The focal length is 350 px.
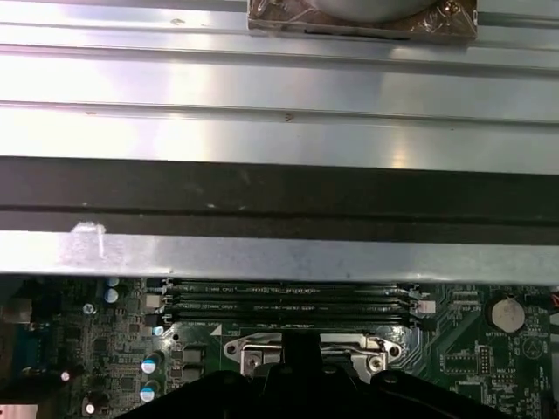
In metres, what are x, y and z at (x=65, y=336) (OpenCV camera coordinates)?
(-0.120, 0.070, 0.194)

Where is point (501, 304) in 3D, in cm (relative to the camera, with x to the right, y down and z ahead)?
(13.1, 5.3, 20.0)

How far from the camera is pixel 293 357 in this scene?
0.122 metres

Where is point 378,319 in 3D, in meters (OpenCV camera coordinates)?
(0.059, 0.062, 0.200)

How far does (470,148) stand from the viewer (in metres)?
0.239

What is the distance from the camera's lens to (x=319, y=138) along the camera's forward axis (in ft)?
0.782

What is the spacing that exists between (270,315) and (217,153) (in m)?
0.112

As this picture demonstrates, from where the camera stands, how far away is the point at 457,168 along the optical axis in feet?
0.783

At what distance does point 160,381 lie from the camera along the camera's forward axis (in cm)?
19.4

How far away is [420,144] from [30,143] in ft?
0.864

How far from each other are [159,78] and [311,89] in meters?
0.104

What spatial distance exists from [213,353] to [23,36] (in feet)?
0.799

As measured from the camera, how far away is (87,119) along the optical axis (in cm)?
23.1

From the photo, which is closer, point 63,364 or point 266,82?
point 63,364

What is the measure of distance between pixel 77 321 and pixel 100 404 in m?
0.047

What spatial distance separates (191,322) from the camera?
19.8 centimetres

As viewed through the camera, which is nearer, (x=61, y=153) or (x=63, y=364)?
(x=63, y=364)

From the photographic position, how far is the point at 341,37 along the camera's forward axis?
0.796ft

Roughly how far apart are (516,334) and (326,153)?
0.161m

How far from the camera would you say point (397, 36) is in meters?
0.239

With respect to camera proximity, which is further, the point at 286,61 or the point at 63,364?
the point at 286,61
